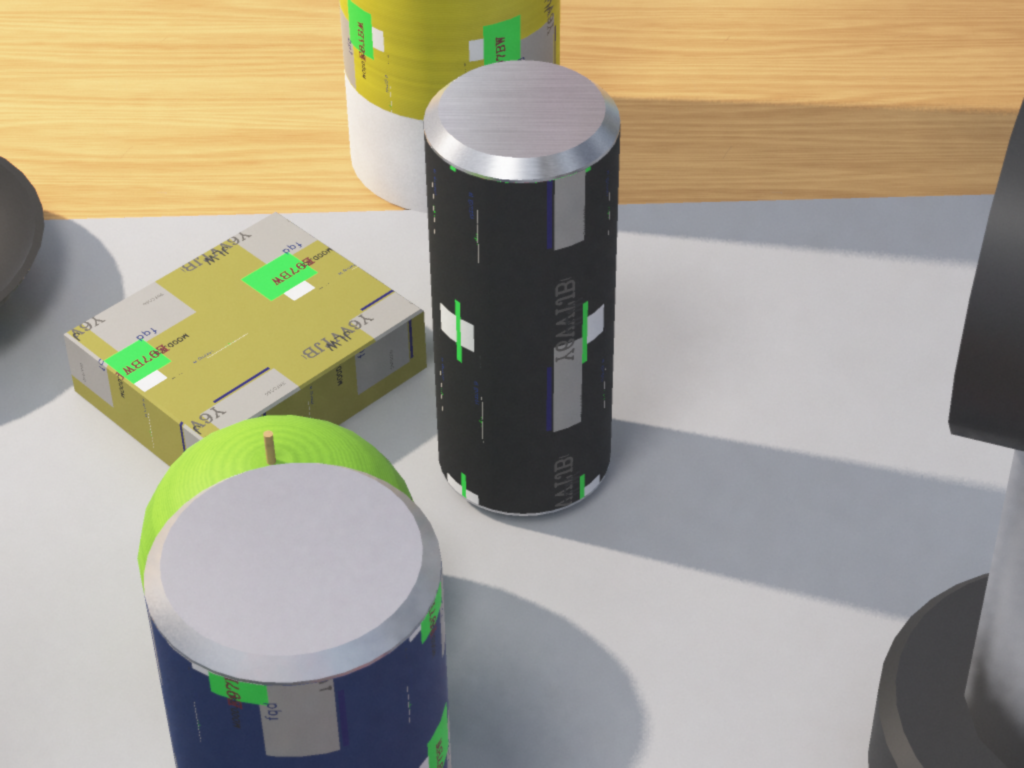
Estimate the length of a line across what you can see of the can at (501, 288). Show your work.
Real size ≈ 5.2 cm
Opposite edges: (431, 292), (615, 283)
Size in the image = √((615 − 431)² + (292 − 283)²) = 184 px
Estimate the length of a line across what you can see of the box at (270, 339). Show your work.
Real size ≈ 9.3 cm
Opposite edges: (120, 426), (375, 279)
Size in the image = √((375 − 120)² + (426 − 279)²) = 294 px
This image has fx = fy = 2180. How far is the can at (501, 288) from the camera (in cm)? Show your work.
Depth = focal length × real size / size in the image = 2180 × 5.2 / 184 = 61.6 cm
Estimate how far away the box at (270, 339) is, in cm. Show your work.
Depth = focal length × real size / size in the image = 2180 × 9.3 / 294 = 69.0 cm
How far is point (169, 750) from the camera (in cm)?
59.6
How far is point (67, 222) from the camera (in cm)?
76.7
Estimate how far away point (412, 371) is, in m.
0.703
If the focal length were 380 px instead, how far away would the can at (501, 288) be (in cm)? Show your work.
Depth = focal length × real size / size in the image = 380 × 5.2 / 184 = 10.7 cm
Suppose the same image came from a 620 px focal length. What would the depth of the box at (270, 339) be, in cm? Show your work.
Depth = focal length × real size / size in the image = 620 × 9.3 / 294 = 19.6 cm
